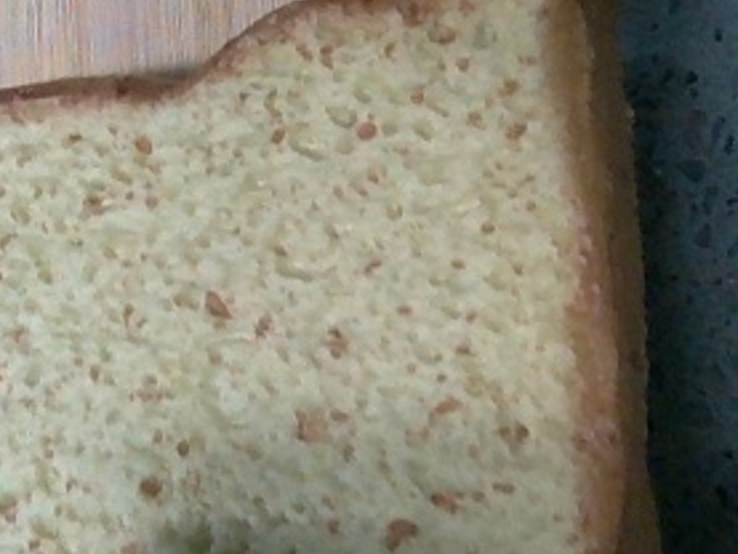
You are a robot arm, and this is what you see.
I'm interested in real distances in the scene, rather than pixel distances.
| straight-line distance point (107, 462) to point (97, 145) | 3.3 centimeters. |
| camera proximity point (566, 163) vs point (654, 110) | Point (566, 163). |
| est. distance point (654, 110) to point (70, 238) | 6.5 centimeters. |
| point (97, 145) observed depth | 11.2 centimeters. |
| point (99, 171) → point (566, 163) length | 4.9 centimeters. |
